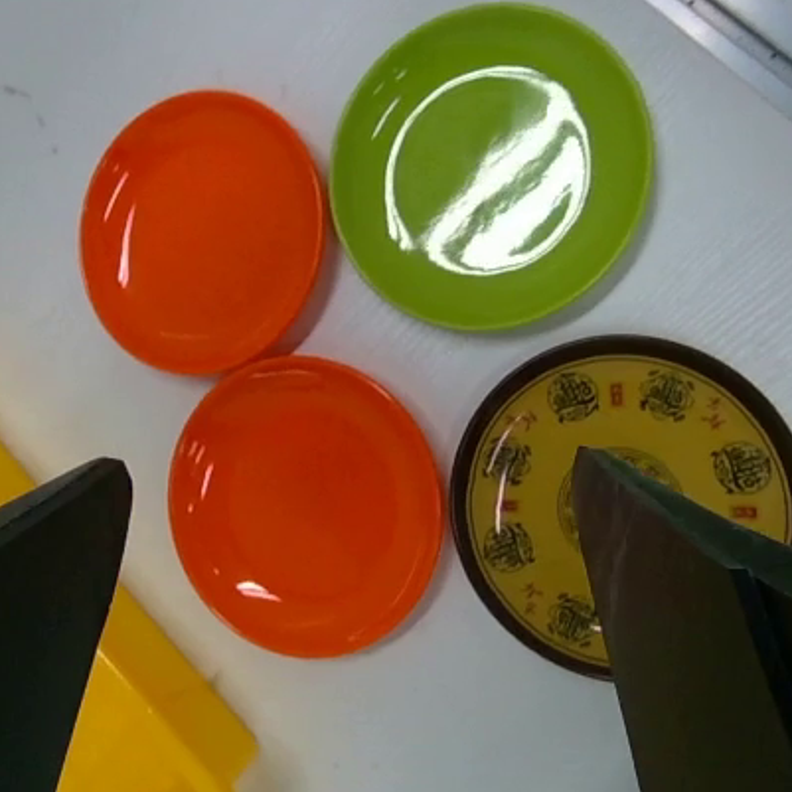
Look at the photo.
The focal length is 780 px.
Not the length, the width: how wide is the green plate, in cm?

15.0 cm

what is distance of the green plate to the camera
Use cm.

36.9 cm

